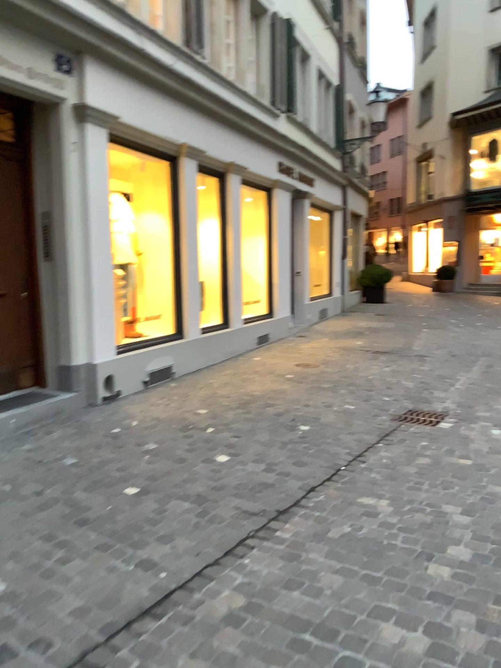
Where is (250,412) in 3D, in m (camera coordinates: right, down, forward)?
(0.01, 0.78, 4.99)

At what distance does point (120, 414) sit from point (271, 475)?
1821 millimetres

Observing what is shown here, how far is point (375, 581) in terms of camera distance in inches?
92.3

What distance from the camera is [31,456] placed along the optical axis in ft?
12.7

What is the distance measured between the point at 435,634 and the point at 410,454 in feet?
6.52

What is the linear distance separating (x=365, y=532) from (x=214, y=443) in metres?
1.64

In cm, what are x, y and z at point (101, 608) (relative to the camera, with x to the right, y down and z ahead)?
(-60, 113, 222)

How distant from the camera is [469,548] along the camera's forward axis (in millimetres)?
2572

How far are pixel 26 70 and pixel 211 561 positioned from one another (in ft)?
12.8

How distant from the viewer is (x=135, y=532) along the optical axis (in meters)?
2.83

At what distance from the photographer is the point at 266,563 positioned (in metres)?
2.53

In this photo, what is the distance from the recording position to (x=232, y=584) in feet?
7.79

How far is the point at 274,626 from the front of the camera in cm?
208

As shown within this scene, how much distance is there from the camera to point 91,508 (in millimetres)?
3076

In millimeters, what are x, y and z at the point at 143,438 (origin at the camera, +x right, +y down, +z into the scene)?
(-821, 865, 4262)

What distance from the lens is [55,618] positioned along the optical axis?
215cm
